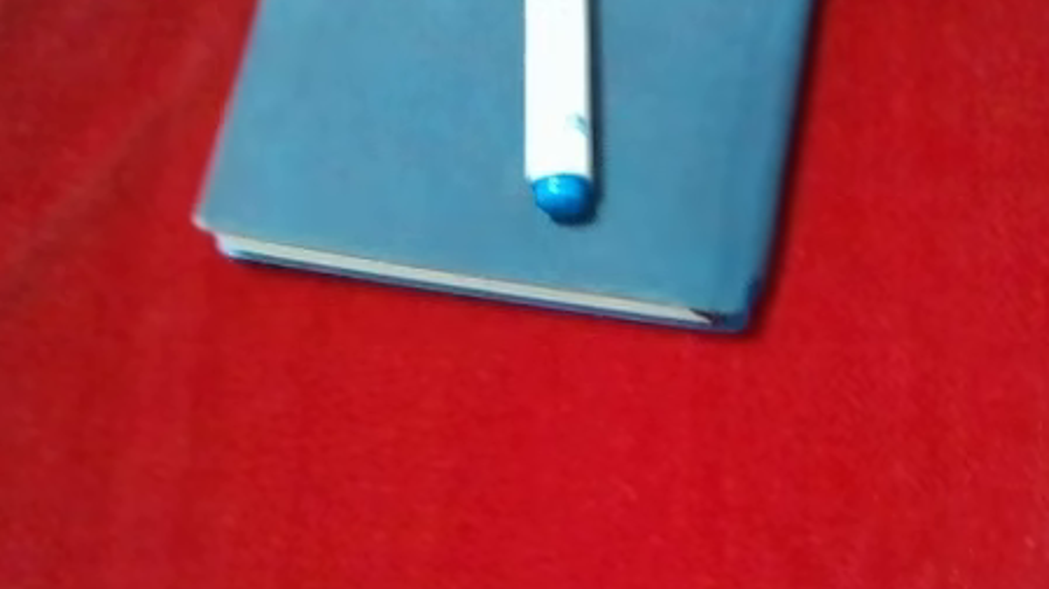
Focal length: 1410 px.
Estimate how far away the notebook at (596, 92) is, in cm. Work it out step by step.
True size ≈ 15.2 cm
Endpoints: (251, 39), (796, 123)
Size in pixels = √((796 - 251)² + (123 - 39)²) = 551 px
Depth = focal length · true size / size in pixels = 1410 · 15.2 / 551 = 38.9 cm
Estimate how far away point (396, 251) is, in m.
0.378
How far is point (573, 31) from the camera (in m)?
0.383
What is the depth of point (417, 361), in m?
0.387
